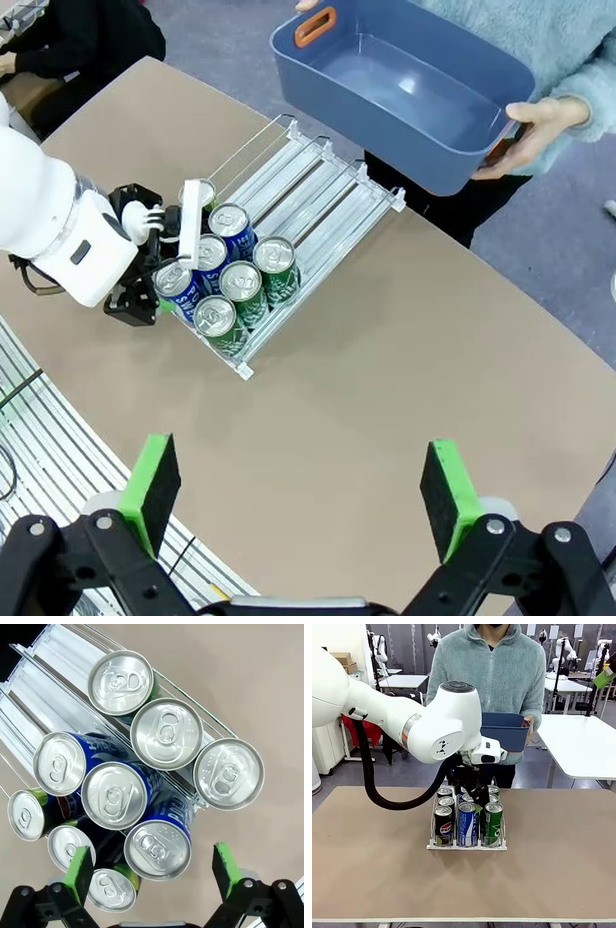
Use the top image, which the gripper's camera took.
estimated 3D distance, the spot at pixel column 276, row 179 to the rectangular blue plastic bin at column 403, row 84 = 28.3 cm
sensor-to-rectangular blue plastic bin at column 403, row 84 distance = 55.1 cm
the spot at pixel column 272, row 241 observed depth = 56.6 cm
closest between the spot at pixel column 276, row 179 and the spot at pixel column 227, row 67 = The spot at pixel column 276, row 179
